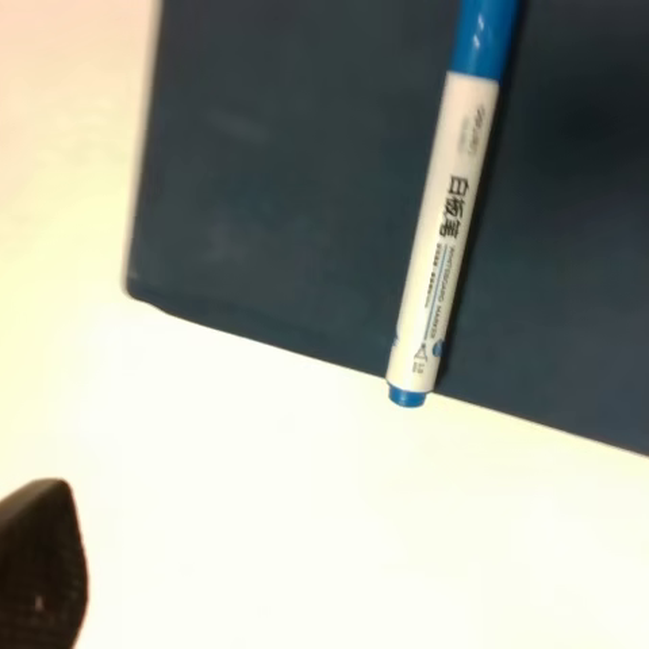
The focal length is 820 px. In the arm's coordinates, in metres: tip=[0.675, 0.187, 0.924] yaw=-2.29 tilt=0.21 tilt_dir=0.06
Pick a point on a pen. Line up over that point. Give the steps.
Pen: pixel (484, 26)
Where the gripper would land: (464, 299)
Gap right in the image ≈ 0.006 m
Gap up in the image ≈ 0.083 m
Image right, in the arm's axes = (cos(yaw), sin(yaw)) = (cos(-2.29), sin(-2.29)) = (-0.659, -0.752)
Image up, in the arm's axes = (-sin(yaw), cos(yaw)) = (0.752, -0.659)
Move = gap right × image right + gap up × image up = 0.006 × (-0.659, -0.752) + 0.083 × (0.752, -0.659) = (0.058, -0.059) m
New position = tip + move = (0.675, 0.187) + (0.058, -0.059) = (0.733, 0.128) m
Distance to move = √(0.058² + (-0.059)²) = 0.083 m
Already lined up (within 0.02 m)? 0.083 ≥ 0.02, so no
